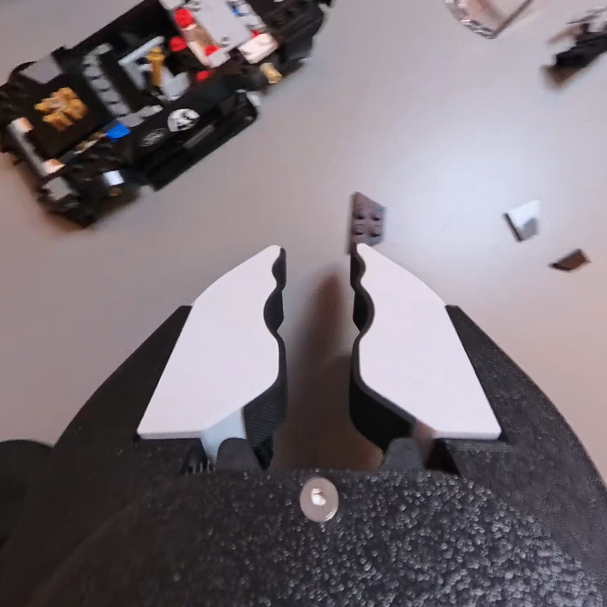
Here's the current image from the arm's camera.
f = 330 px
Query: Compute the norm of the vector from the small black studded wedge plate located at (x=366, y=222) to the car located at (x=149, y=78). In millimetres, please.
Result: about 129 mm
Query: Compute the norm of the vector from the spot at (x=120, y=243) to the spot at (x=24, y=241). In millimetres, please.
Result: about 50 mm
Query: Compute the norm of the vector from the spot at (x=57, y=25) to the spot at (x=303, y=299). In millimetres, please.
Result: about 208 mm
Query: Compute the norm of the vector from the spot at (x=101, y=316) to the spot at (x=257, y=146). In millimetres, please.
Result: about 115 mm
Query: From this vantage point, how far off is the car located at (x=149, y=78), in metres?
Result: about 0.155 m
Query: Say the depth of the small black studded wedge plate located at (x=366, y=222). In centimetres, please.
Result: about 15.8 cm
